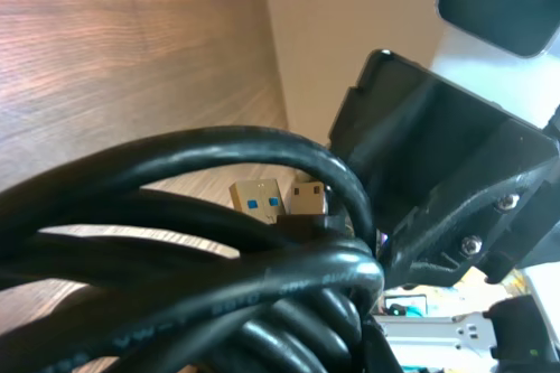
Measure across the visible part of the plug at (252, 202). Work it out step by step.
Real size ≈ 1.3 cm
Endpoints: (233, 204), (281, 200)
Apparent size = √((281 − 233)² + (204 − 200)²) = 48 px
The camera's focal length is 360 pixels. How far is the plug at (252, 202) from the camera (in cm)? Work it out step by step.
Depth = focal length × real size / apparent size = 360 × 1.3 / 48 = 9.8 cm
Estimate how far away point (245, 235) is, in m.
0.072
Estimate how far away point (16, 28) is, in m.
0.240
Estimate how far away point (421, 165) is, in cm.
14.1
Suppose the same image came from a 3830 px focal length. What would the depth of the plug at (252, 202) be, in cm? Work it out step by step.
Depth = focal length × real size / apparent size = 3830 × 1.3 / 48 = 103.7 cm
